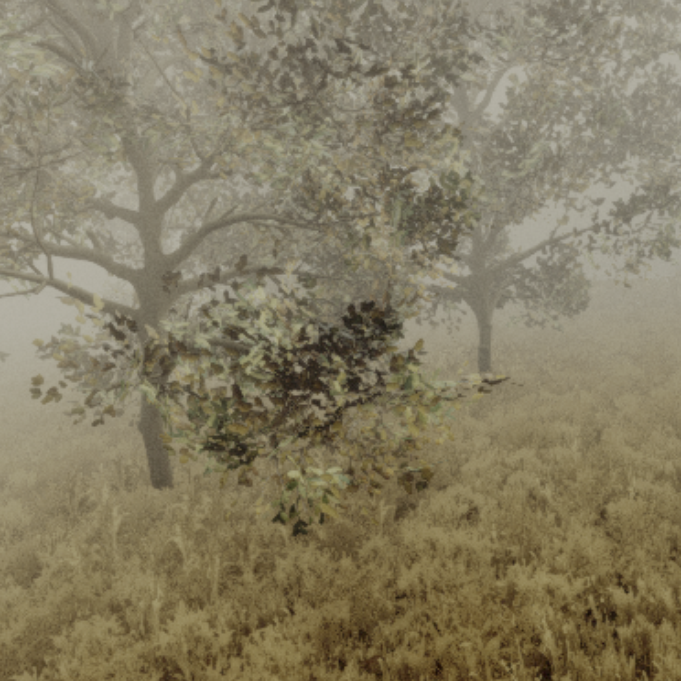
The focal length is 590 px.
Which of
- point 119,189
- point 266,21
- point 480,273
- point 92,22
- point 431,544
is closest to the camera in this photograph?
point 431,544

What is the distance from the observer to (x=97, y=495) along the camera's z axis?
8051 millimetres

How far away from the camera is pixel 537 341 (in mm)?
17843

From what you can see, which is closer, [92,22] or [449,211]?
[449,211]

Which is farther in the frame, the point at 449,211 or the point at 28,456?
the point at 28,456

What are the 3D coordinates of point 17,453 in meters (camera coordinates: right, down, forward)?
(-5.89, 2.03, 11.65)

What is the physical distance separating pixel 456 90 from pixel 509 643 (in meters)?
11.1

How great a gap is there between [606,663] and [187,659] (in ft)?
11.1

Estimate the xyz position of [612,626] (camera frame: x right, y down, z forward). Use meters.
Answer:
(2.21, 2.30, 4.69)

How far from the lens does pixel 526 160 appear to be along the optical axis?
916cm

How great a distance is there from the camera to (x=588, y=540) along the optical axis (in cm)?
535

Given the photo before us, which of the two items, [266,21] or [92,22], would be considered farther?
[266,21]

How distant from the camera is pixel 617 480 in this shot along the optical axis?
7.08 meters

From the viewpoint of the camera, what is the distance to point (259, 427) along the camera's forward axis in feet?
20.9

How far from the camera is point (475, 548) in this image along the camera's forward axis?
5.74 metres

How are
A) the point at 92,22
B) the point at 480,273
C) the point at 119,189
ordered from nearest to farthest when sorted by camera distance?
the point at 92,22 → the point at 480,273 → the point at 119,189

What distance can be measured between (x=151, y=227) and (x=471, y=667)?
22.7 feet

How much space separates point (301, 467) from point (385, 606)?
4.67ft

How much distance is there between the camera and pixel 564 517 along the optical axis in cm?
638

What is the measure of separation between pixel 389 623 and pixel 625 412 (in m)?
6.44

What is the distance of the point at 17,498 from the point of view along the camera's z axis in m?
9.47

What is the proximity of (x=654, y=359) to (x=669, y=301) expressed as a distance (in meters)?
16.9

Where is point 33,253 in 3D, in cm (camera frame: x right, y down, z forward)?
(-437, -129, 888)
